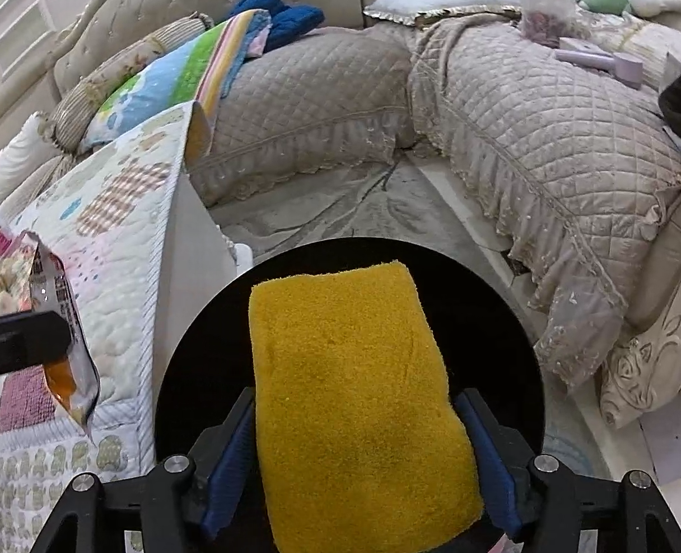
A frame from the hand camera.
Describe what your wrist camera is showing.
My gripper is around a yellow fabric item above a round black surface, with a quilted beige sofa, colorful pillows and a patterned cover in the living area around it.

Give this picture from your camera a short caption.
Gripper with yellow cloth near a quilted sofa

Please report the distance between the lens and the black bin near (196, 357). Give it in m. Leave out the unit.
0.185

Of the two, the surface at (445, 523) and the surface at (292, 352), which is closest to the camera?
surface at (445, 523)

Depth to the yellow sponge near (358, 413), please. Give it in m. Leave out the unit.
0.091

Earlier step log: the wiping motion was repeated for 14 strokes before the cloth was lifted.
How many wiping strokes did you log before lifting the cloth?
I logged 14 strokes before lifting the cloth.

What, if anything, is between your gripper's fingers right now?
A folded yellow cloth or towel is between my gripper's fingers.

